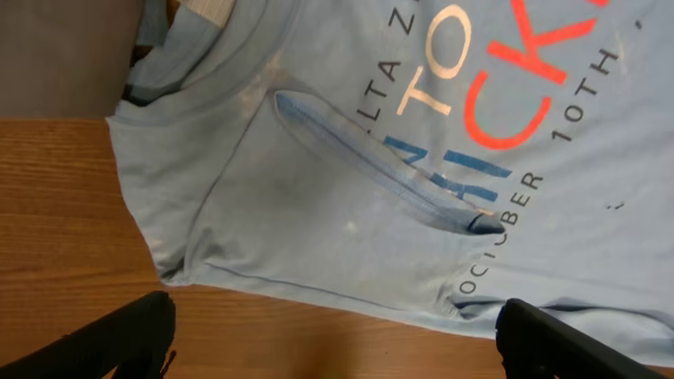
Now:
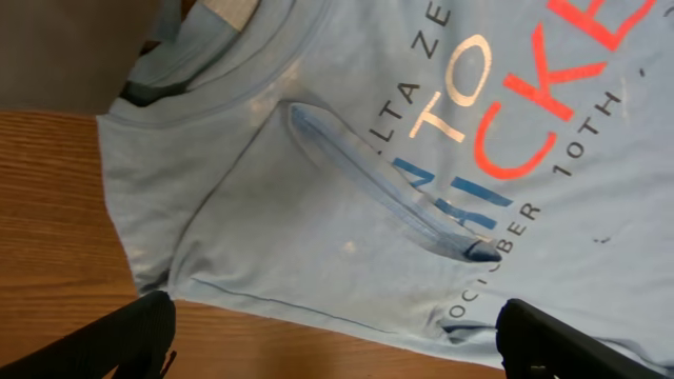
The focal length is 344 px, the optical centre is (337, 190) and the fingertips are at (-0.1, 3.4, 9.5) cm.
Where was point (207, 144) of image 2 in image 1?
[206, 137]
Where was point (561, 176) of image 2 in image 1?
[561, 142]
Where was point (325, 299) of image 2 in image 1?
[333, 279]
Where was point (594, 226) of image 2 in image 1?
[602, 193]
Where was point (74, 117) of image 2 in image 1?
[88, 122]
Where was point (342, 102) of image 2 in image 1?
[327, 86]
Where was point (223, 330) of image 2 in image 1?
[241, 312]
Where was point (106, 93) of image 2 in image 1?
[106, 95]
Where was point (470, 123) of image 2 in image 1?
[456, 95]
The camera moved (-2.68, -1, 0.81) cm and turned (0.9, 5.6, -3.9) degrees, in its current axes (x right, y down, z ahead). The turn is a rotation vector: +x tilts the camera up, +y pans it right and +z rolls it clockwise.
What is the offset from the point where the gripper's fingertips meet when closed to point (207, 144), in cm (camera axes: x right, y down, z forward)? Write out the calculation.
Same point in image 1: (206, 137)
Lens distortion: small
Without the rotation = (206, 137) rotated by (-0.9, -5.6, 3.9) degrees = (170, 130)
Shift in x = 170 − 207 = -37 px
Pixels from centre = 170 − 337 = -167 px
Depth = (focal length × move right − pixels from centre × move ahead) ÷ shift = (344 × (-2.68) − (-167) × 0.81) ÷ (-37) = (-921.92 − (-135.27)) ÷ (-37) = -786.65 ÷ (-37) = 21.3 cm
Right of the camera = (x − centre x) × depth ÷ focal length = (207 − 337) × 21.3 ÷ 344 = -8.0 cm
Down from the camera = (y − centre y) × depth ÷ focal length = (144 − 190) × 21.3 ÷ 344 = -2.8 cm
From the fingertips = (right, down, depth) − fingertips = (-8.0, -2.8, 21.3) − (-0.1, 3.4, 9.5) = (-7.9, -6.2, 11.8) cm
If I closed now, would that point be between the fingertips? no
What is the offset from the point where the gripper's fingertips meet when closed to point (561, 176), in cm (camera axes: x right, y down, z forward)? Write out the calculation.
Same point in image 1: (561, 142)
Lens distortion: small
Without the rotation = (561, 142) rotated by (-0.9, -5.6, 3.9) degrees = (518, 163)
Shift in x = 518 − 561 = -43 px
Pixels from centre = 518 − 337 = 181 px
Depth = (focal length × move right − pixels from centre × move ahead) ÷ shift = (344 × (-2.68) − 181 × 0.81) ÷ (-43) = (-921.92 − 146.61) ÷ (-43) = -1068.53 ÷ (-43) = 24.8 cm
Right of the camera ≈ 16.3 cm
Down from the camera ≈ -1.0 cm
From the fingertips = (right, down, depth) − fingertips = (16.3, -1.0, 24.8) − (-0.1, 3.4, 9.5) = (16.4, -4.4, 15.3) cm
If I closed now, would that point be between the fingertips? no
